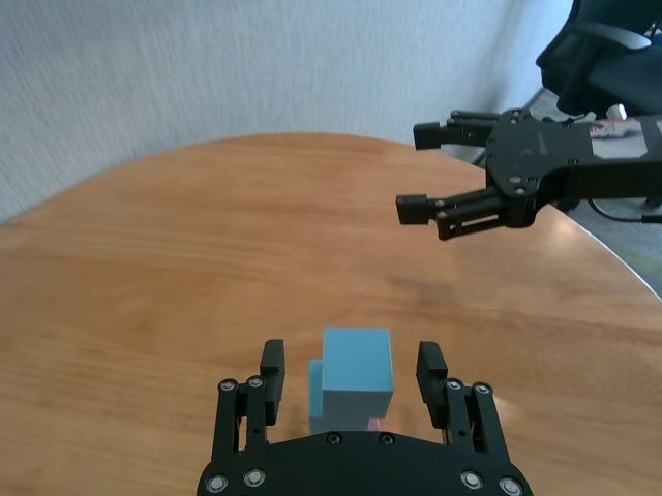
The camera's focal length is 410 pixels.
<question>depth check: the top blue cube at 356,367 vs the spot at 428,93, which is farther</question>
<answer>the spot at 428,93</answer>
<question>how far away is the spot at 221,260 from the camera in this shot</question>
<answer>about 341 millimetres</answer>
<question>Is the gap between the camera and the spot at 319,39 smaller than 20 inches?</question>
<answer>no</answer>
